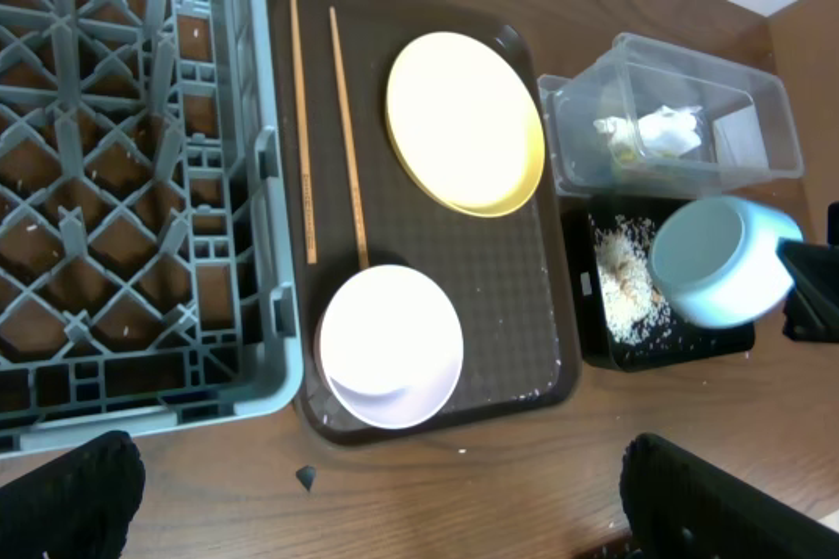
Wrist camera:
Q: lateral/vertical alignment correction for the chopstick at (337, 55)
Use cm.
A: Left by 3.3 cm and up by 5.5 cm.
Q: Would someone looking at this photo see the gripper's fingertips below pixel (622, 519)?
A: No.
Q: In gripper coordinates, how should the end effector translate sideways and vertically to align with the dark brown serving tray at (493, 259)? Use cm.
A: Right by 11.6 cm and down by 12.5 cm.
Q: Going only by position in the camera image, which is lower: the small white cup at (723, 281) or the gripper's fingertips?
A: The gripper's fingertips.
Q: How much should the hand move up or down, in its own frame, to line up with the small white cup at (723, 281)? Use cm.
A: Down by 10.3 cm.
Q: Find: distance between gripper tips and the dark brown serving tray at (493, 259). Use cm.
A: About 42.0 cm.
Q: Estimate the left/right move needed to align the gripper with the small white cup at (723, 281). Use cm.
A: Right by 27.7 cm.
